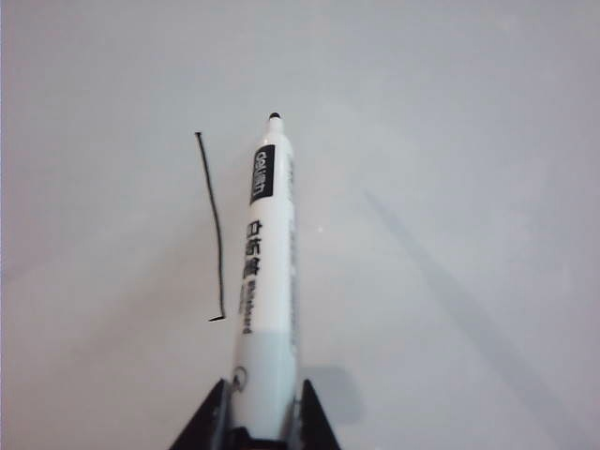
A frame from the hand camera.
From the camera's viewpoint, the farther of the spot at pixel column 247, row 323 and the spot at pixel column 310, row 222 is the spot at pixel column 310, row 222.
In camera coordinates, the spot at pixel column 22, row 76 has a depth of 0.251 m.
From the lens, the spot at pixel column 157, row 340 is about 0.299 m away.
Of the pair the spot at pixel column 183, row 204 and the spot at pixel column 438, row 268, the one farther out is the spot at pixel column 183, row 204.
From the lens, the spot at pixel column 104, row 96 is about 0.236 m away.
